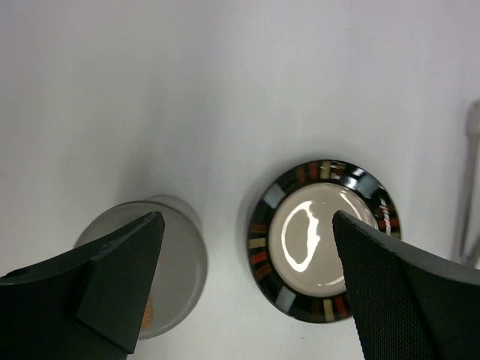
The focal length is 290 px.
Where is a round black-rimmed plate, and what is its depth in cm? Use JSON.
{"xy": [295, 265], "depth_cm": 40.4}
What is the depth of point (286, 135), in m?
0.413
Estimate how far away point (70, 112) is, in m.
0.369
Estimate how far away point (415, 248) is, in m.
0.092
